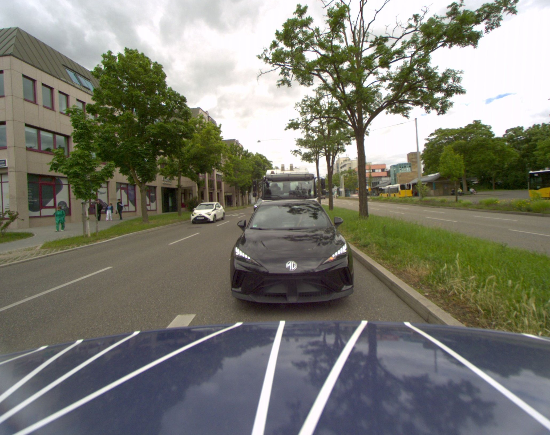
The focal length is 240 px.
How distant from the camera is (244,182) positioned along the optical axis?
39.1 metres

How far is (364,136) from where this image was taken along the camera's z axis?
11.3 metres

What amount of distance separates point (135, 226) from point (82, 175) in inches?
215

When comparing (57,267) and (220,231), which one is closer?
(57,267)

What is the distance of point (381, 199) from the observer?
4198 cm

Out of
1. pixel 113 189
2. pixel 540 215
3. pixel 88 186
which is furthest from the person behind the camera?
pixel 113 189

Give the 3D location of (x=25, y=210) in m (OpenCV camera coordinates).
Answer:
(-16.09, -0.54, 16.32)

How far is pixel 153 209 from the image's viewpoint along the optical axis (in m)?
30.2

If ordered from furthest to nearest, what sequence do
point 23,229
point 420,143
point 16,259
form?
point 420,143 → point 23,229 → point 16,259

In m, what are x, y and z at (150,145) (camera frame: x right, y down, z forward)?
(-9.41, -5.56, 18.46)

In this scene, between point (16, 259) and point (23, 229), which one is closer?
point (16, 259)

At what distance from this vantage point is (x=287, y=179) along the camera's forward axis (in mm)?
9369

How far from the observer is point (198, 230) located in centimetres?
1395

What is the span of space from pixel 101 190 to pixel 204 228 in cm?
550

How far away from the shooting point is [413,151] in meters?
62.6

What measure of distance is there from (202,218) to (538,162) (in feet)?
193

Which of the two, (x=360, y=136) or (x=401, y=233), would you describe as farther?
(x=360, y=136)

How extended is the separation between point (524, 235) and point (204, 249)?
11448 millimetres

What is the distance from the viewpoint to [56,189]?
61.4 feet

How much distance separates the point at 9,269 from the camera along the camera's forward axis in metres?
6.84

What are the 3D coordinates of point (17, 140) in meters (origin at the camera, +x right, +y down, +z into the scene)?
(-16.40, -4.95, 15.74)

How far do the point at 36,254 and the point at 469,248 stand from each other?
1408cm

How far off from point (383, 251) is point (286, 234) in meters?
2.69
